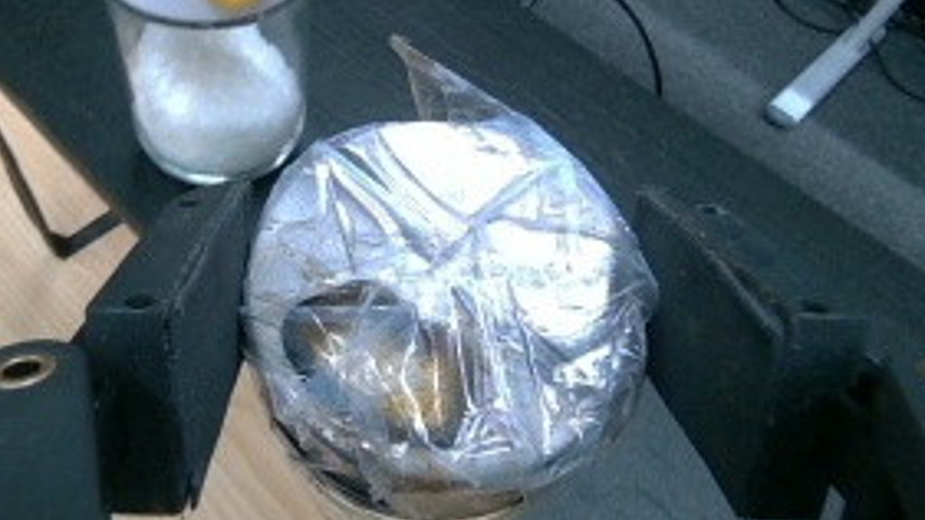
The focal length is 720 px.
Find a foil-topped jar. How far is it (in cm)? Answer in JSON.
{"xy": [446, 320], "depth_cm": 7.9}
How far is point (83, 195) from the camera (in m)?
0.501
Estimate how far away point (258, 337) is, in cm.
8.4
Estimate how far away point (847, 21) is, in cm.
170.7
